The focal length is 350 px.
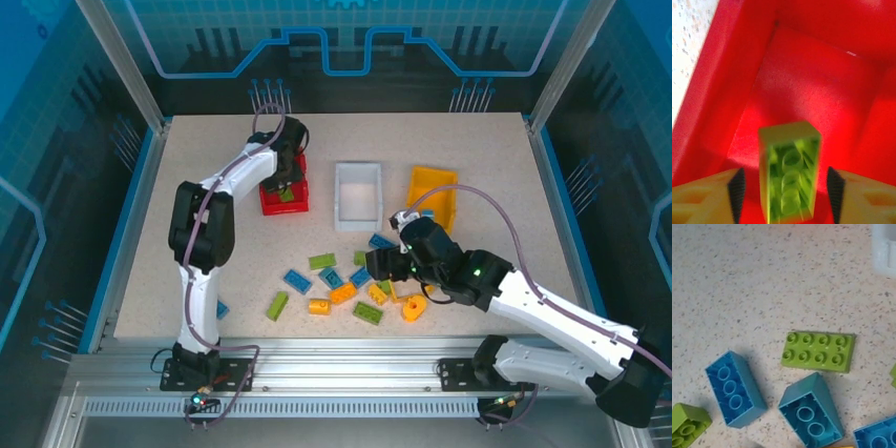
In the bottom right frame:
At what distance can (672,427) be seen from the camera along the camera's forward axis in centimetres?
32.8

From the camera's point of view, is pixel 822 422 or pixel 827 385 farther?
pixel 827 385

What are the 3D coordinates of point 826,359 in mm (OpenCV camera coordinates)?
(36, 20, 300)

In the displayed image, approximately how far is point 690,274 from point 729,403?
18.8cm

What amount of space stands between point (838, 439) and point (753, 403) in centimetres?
7.9

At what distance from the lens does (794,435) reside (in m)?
0.30

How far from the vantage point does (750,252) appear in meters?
0.41

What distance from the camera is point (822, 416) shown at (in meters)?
0.28

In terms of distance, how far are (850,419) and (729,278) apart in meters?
0.21

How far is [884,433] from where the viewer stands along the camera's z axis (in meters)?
0.25

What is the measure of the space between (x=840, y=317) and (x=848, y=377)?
5.8cm

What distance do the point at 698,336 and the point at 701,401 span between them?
74 millimetres

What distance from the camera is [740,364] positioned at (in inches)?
13.22

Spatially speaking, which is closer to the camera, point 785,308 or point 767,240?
point 785,308

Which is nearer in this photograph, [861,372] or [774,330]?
[861,372]

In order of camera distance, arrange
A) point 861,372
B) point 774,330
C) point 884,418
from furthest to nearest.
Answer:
point 774,330 > point 861,372 > point 884,418

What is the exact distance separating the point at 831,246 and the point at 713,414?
0.20 meters

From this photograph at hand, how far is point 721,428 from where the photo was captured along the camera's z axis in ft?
1.12

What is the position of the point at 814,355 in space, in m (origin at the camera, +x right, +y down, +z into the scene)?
(0.027, 0.017, 0.307)

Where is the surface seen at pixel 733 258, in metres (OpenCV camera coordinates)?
(-0.053, -0.084, 0.416)

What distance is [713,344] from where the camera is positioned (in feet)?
1.26

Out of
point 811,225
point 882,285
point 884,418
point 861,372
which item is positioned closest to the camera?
point 884,418

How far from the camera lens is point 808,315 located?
13.27 inches
